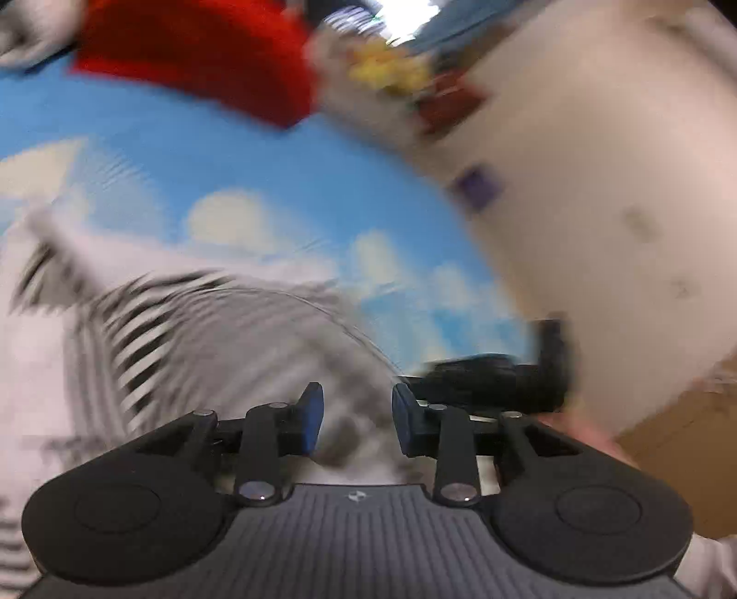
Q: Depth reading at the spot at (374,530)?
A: 4.9 centimeters
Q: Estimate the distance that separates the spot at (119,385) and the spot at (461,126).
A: 171.2 centimeters
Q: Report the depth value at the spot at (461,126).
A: 146.2 centimeters
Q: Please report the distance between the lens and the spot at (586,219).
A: 127.1 centimeters
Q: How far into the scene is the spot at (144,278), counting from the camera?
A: 27.8 centimeters
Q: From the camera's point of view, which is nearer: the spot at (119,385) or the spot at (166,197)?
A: the spot at (119,385)
